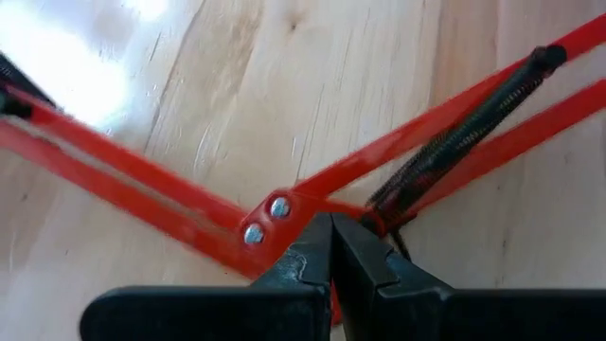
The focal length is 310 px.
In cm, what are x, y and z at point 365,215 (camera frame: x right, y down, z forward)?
(2.3, 1.6, 11.7)

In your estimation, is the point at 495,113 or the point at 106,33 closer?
the point at 495,113

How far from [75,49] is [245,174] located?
0.159 meters

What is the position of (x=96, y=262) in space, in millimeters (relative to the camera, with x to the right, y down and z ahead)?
(-107, 46, 156)

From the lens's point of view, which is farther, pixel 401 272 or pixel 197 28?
pixel 197 28

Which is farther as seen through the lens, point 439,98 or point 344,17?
point 344,17

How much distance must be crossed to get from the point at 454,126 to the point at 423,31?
82mm

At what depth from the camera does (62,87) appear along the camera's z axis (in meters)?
0.197

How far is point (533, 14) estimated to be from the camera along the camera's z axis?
165mm

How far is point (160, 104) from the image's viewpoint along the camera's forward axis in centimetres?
18.2

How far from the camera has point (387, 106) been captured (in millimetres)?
160

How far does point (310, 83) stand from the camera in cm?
17.1

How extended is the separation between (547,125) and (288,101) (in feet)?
0.389

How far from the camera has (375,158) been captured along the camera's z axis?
122 mm

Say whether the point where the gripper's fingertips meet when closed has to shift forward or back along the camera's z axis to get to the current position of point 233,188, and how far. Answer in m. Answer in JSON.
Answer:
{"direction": "forward", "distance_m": 0.049}

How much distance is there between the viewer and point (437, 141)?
0.387ft

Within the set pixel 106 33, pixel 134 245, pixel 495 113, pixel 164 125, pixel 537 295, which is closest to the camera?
pixel 537 295

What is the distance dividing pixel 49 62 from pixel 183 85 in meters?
0.105

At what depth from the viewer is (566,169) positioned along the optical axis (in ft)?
0.450

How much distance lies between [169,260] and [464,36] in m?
0.195

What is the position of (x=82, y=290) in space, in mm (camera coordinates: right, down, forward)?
(-112, 58, 153)

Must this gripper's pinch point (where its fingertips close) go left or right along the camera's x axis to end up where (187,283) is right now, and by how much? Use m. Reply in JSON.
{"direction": "left", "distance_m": 0.067}

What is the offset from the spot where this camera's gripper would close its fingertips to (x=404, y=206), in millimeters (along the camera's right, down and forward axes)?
(28, -6, 8)

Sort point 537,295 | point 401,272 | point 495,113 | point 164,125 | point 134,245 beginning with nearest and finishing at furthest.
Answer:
point 537,295 → point 401,272 → point 495,113 → point 134,245 → point 164,125

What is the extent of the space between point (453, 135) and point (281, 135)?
0.084 metres

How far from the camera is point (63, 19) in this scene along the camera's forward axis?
218mm

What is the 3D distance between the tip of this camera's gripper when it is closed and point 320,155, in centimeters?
5.5
